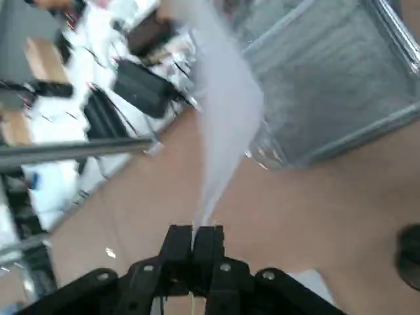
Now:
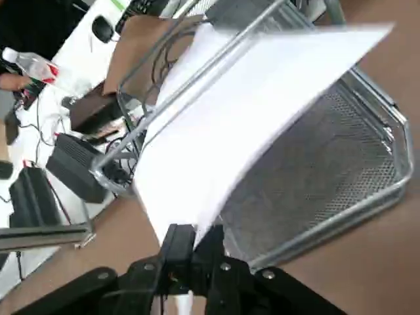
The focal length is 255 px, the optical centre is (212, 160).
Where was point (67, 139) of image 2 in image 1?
[128, 64]
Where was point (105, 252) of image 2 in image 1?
[171, 157]
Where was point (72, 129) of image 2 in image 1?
[128, 53]
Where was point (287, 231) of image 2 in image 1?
[323, 141]
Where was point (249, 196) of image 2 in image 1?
[293, 114]
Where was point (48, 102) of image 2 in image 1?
[97, 25]
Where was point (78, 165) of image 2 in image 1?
[141, 87]
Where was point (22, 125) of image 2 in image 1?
[73, 47]
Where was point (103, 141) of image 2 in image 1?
[158, 63]
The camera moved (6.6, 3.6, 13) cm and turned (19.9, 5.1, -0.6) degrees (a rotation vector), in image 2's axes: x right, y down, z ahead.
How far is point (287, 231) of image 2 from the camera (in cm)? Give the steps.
Same point in image 1: (323, 141)
Lens distortion: small
Without the rotation = (323, 141) rotated by (-19.9, -5.1, 0.6) degrees = (300, 232)
Parallax in x = 300 - 287 = 13 px
Pixels from centre = 300 - 212 = 88 px
Depth = (focal length * move right - pixels from centre * move ahead) / parallax = (255 * 6.6 - 88 * 13) / 13 = (1683 - 1144) / 13 = 539 / 13 = 41.5 cm
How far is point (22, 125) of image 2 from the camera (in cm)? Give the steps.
Same point in image 1: (73, 47)
Lens distortion: small
Without the rotation = (73, 47) rotated by (-19.9, -5.1, 0.6) degrees = (57, 138)
Parallax in x = 57 - 22 = 35 px
Pixels from centre = 57 - 212 = -155 px
Depth = (focal length * move right - pixels from centre * move ahead) / parallax = (255 * 6.6 - (-155) * 13) / 35 = (1683 - (-2015)) / 35 = 3698 / 35 = 105.7 cm
